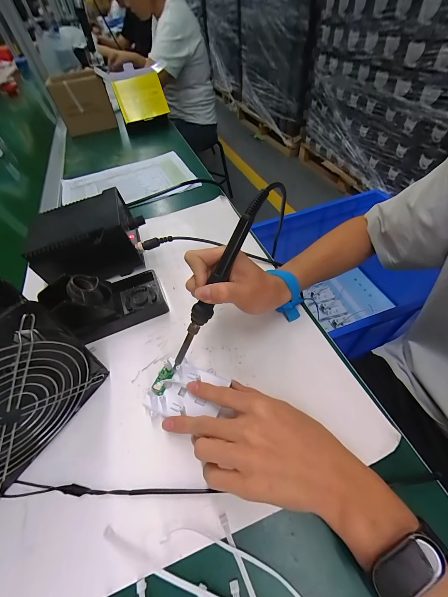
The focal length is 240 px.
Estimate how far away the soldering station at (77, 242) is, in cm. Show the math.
Edge pixels: (23, 254), (142, 255)
Actual span parallel to the image plane: about 18.9 cm
Span in pixels = sqrt((142 - 23)^2 + (255 - 254)^2) = 119 px
Distance = focal length * actual span / span in pixels = 240 * 18.9 / 119 = 38.1 cm
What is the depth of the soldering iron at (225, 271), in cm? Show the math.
Edge pixels: (275, 182), (176, 367)
Actual span parallel to the image plane: about 21.4 cm
Span in pixels = sqrt((275 - 176)^2 + (367 - 182)^2) = 210 px
Distance = focal length * actual span / span in pixels = 240 * 21.4 / 210 = 24.5 cm
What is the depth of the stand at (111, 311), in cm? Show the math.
Edge pixels: (51, 315), (155, 274)
Actual span parallel to the image plane: about 15.0 cm
Span in pixels = sqrt((155 - 51)^2 + (315 - 274)^2) = 112 px
Distance = focal length * actual span / span in pixels = 240 * 15.0 / 112 = 32.1 cm
